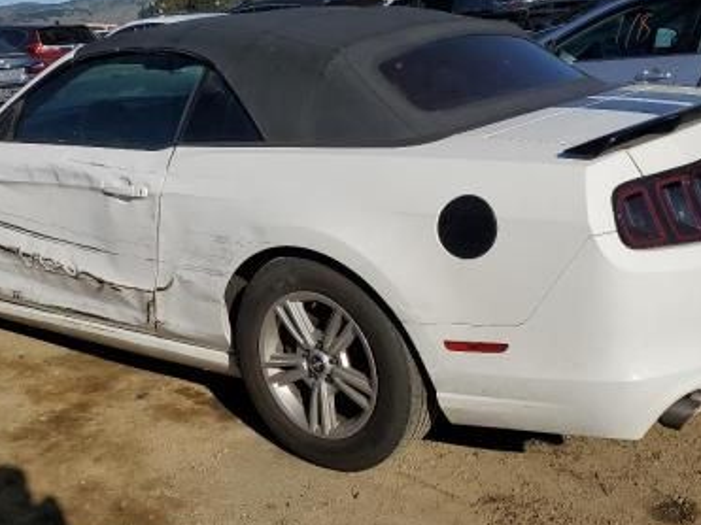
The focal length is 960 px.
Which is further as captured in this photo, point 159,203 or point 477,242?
point 159,203

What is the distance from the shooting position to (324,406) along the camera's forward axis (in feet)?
10.9

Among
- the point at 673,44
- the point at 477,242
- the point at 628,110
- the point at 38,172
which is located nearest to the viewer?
the point at 477,242

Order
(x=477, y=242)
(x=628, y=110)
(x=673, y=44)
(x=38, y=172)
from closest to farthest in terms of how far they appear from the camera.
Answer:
(x=477, y=242) < (x=628, y=110) < (x=38, y=172) < (x=673, y=44)

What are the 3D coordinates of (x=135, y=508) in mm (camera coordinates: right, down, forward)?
(-733, 839, 3199)

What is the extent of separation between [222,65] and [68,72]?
0.97 m

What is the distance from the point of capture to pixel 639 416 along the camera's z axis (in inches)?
109

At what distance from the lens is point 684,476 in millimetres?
3321

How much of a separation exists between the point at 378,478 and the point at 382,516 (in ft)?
0.81

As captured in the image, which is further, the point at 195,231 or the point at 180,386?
the point at 180,386

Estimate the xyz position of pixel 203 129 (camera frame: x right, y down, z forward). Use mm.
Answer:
(-554, -500, 3561)

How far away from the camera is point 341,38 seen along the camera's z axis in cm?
354

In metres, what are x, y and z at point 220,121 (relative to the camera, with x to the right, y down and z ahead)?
(-0.49, -0.52, 3.53)

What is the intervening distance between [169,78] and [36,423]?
59.5 inches

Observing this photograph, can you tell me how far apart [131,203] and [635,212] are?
186cm

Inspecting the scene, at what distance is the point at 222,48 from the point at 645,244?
1.78 meters

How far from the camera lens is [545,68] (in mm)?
4024

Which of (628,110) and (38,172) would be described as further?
(38,172)

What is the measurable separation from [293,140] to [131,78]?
3.39 ft

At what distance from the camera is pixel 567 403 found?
2.84 metres

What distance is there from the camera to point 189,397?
4.06m

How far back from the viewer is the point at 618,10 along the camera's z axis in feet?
21.9

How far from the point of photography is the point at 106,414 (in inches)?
154
